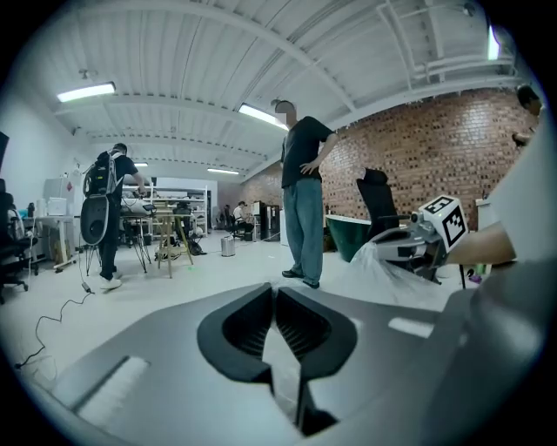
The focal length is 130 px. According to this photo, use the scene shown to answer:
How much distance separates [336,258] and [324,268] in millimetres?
521

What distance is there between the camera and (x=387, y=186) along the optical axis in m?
1.122

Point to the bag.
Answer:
(383,266)

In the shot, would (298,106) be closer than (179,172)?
Yes

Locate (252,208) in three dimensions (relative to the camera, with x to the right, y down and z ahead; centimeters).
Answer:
(-70.9, -41.8, 419.9)

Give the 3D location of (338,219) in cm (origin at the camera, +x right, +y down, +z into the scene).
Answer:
(89.8, -2.2, 173.1)

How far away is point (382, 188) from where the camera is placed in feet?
3.602

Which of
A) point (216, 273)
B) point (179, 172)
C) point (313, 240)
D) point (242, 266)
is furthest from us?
point (179, 172)

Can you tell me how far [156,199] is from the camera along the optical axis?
3467mm

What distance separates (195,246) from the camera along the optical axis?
2218 mm

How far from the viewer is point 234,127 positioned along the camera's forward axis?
2.767 meters

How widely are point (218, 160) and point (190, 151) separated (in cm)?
112.4

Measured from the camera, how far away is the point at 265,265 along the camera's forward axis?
174.5cm

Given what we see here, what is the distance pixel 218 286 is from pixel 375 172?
76.36 inches

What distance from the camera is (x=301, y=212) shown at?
102.0 cm

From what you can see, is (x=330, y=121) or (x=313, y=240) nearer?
(x=313, y=240)

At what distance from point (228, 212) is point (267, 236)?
4.712 feet

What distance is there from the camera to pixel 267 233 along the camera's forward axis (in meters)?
3.716
